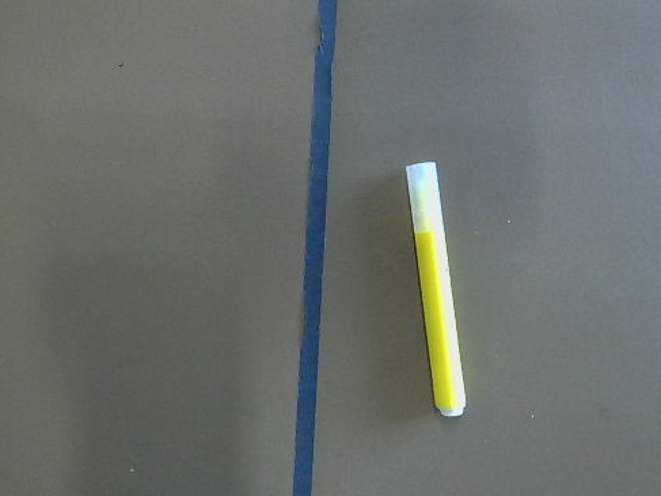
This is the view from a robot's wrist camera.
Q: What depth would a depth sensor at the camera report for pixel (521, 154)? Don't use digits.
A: Thirty-four centimetres
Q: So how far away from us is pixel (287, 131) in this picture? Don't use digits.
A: Thirty-four centimetres
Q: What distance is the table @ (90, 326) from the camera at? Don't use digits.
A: Thirty-four centimetres
